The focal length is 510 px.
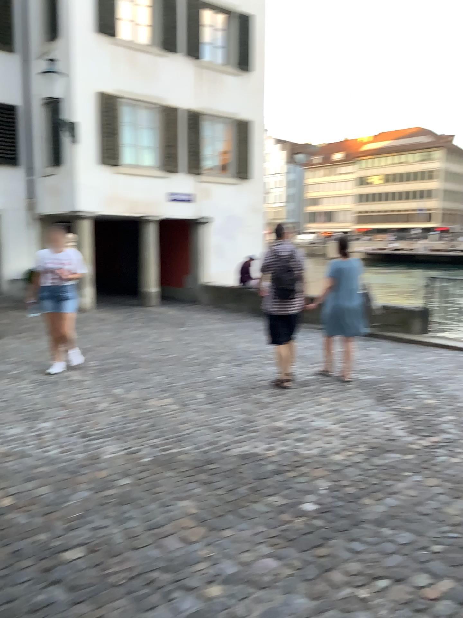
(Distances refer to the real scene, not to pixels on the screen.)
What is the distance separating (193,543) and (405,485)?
56.0 inches

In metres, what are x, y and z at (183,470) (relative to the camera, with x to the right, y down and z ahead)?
(-0.30, 1.08, 3.29)

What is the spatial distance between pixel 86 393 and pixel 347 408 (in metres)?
2.45

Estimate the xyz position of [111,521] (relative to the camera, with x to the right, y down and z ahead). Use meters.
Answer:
(-0.62, 1.14, 2.68)

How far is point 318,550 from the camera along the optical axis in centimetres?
245

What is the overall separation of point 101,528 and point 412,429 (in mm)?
2634

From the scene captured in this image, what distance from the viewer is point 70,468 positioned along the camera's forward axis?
3295mm

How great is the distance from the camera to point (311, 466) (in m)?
3.41

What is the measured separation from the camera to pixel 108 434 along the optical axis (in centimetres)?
389

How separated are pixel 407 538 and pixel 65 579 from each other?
1.64 meters

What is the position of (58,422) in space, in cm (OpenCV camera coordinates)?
(-138, 96, 412)

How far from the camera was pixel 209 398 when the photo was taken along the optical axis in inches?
194

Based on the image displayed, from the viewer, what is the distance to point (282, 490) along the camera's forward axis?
306 cm

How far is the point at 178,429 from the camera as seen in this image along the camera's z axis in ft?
13.3

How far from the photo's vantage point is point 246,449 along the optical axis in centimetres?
368

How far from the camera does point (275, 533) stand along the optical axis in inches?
102
